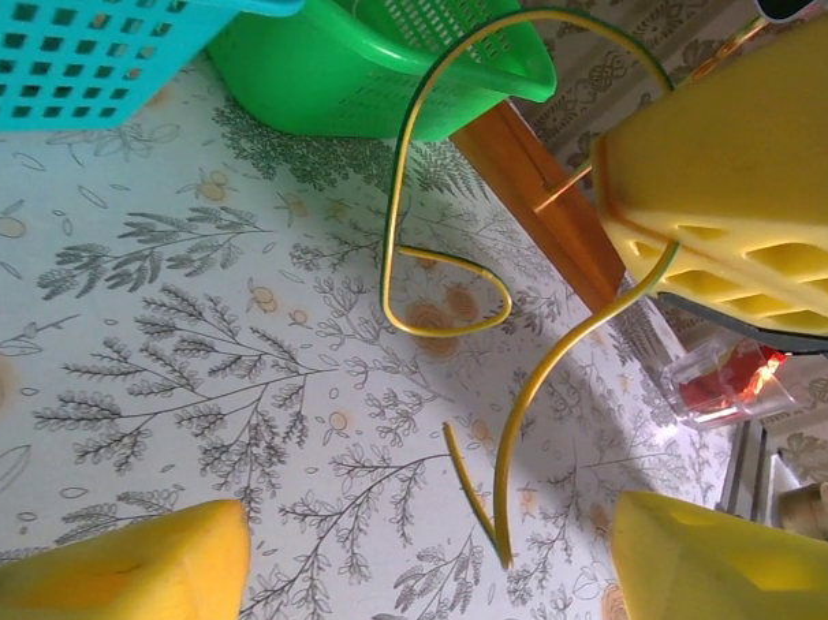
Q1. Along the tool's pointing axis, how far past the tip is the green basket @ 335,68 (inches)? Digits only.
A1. 8.5

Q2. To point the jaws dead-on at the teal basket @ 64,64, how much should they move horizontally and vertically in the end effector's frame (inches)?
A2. left by 4.9, up by 2.9

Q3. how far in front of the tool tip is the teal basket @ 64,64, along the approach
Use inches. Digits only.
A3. 5.2

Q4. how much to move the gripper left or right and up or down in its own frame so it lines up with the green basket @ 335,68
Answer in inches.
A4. left by 1.7, up by 2.9

